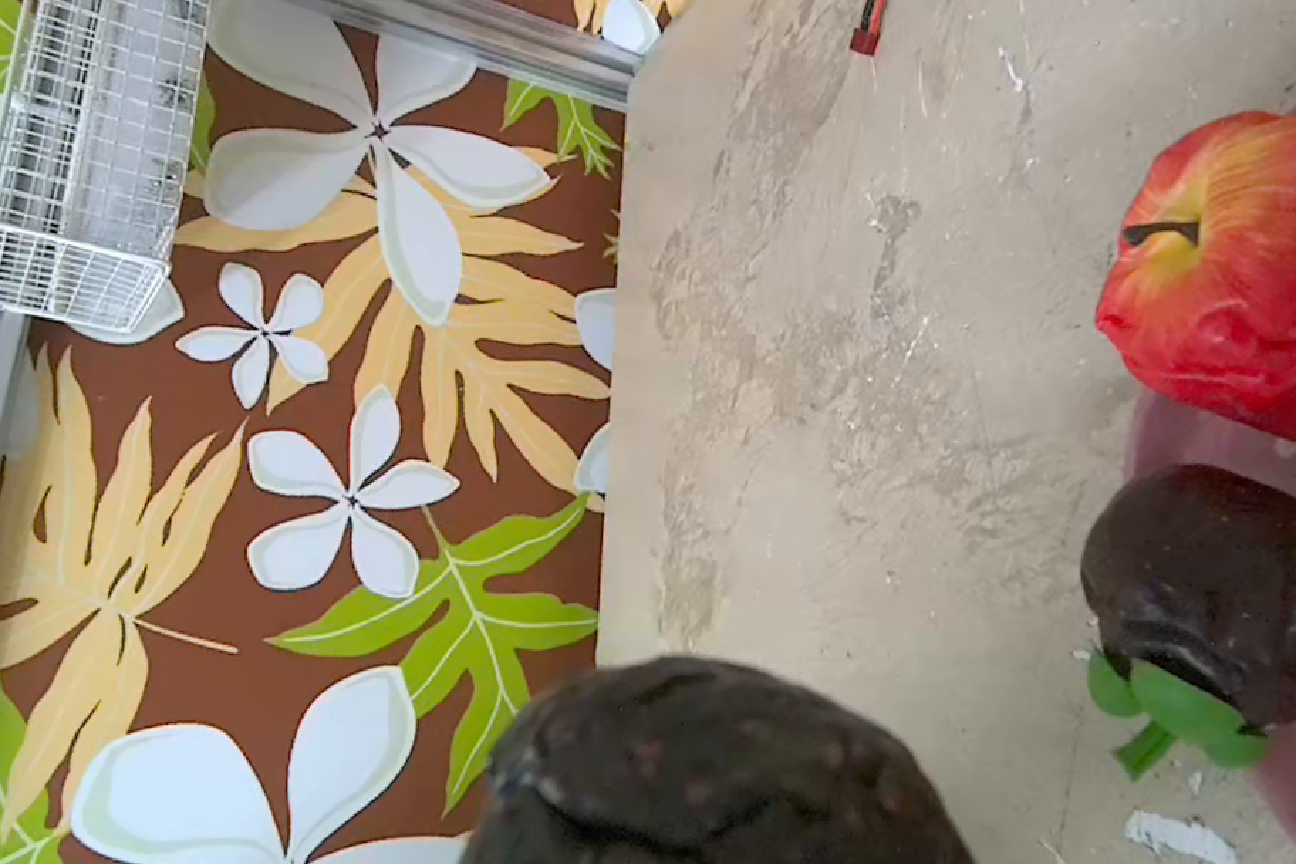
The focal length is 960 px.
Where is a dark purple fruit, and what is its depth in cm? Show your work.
Location: (1222, 577)
Endpoints: (1185, 680), (1270, 486)
Span in the image = √((1270 − 1185)² + (680 − 486)²) = 212 px
Real span ≈ 4.6 cm
Depth = focal length × real span / span in the image = 960 × 4.6 / 212 = 20.8 cm
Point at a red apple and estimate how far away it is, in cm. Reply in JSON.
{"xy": [1289, 286], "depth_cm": 20.1}
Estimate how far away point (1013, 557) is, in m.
0.358
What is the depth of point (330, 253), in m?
0.721
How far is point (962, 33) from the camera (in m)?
0.424
